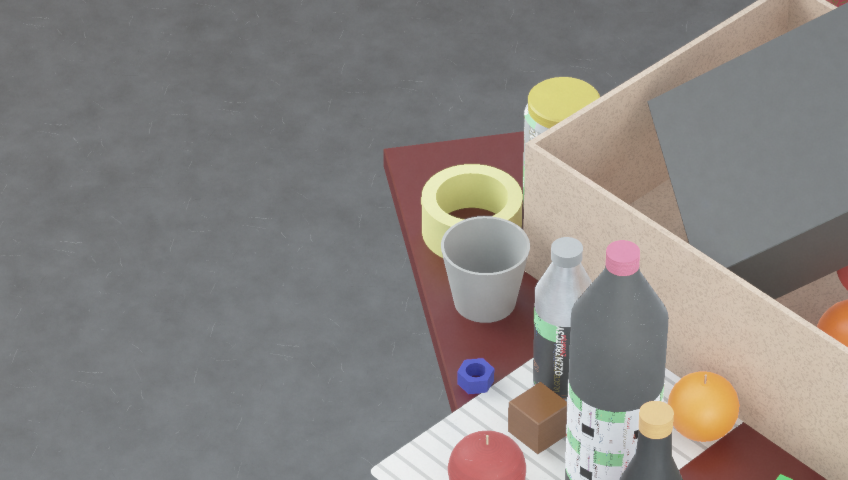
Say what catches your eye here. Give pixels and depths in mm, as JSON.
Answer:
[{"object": "cup", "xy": [485, 266], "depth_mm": 2872}, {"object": "block", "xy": [538, 417], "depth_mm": 2674}]

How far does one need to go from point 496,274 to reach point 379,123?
153.3 centimetres

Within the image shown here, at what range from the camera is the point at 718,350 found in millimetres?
2703

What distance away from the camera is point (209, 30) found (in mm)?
4471

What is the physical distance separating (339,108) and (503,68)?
275mm

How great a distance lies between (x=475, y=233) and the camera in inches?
112.20

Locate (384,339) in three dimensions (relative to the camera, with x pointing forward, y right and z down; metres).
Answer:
(3.925, -0.056, 0.140)

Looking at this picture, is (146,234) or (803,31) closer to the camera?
(803,31)

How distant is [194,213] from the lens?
4133 mm

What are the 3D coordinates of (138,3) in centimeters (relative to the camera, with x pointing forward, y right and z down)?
(452.8, -46.5, -38.5)

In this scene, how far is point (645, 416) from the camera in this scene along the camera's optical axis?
7.902 ft

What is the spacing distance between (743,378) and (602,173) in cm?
31.6

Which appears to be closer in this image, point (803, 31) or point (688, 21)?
point (803, 31)

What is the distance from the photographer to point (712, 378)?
8.805 feet

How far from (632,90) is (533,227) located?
176 millimetres

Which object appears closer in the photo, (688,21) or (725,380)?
(725,380)

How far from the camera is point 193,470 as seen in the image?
12.256ft

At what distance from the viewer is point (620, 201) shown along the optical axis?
271.8 centimetres
